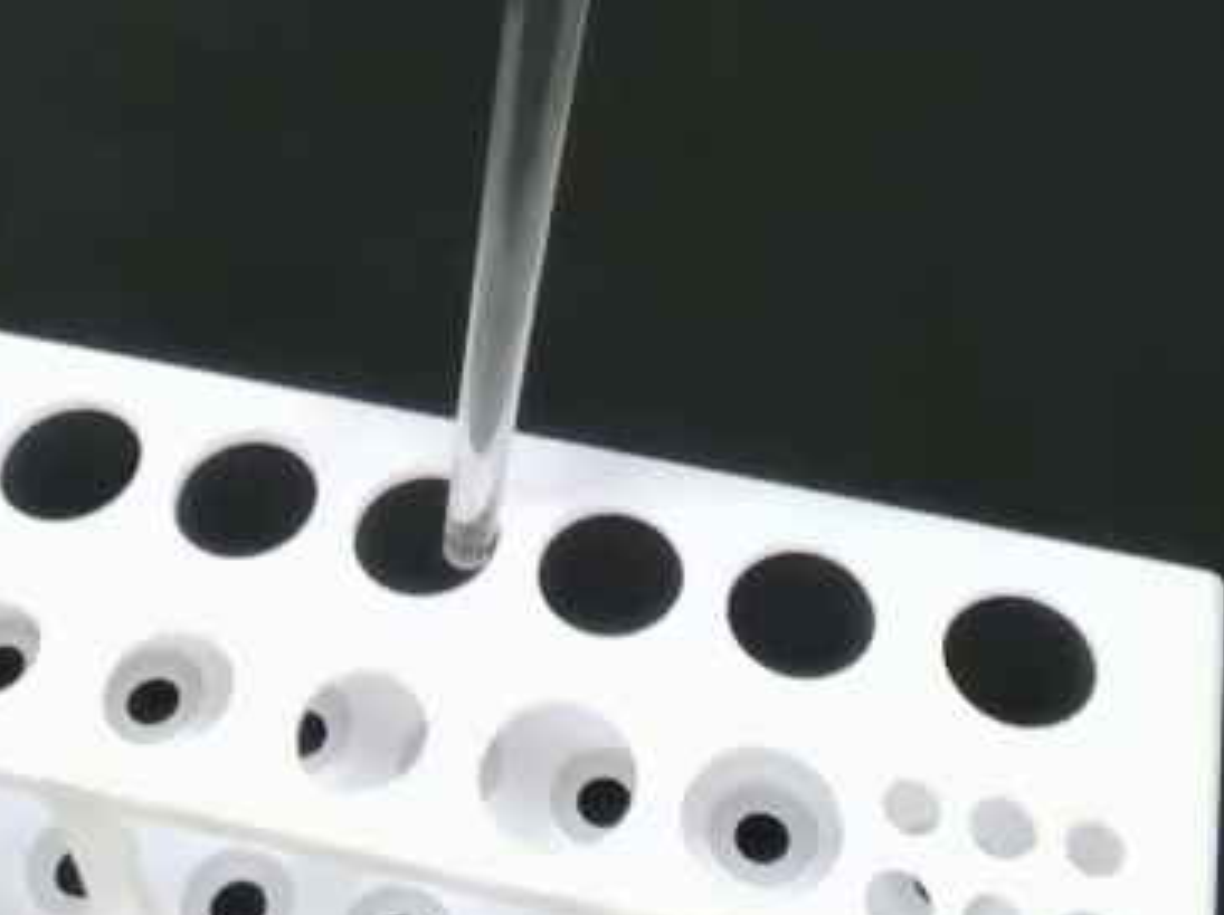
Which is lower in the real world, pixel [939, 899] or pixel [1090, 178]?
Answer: It's pixel [1090, 178].
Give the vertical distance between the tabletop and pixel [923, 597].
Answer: It's 8.5 centimeters up.
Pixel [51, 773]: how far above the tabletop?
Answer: It's 8.5 centimeters up.
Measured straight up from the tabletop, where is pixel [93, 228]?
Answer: Its height is 0.0 centimeters.
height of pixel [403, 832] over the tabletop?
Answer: Its height is 8.5 centimeters.
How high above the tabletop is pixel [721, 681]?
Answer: Its height is 8.6 centimeters.
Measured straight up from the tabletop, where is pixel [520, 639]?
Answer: It's 8.6 centimeters up.
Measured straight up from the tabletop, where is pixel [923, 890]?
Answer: Its height is 8.0 centimeters.
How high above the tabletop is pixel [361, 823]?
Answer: It's 8.5 centimeters up.
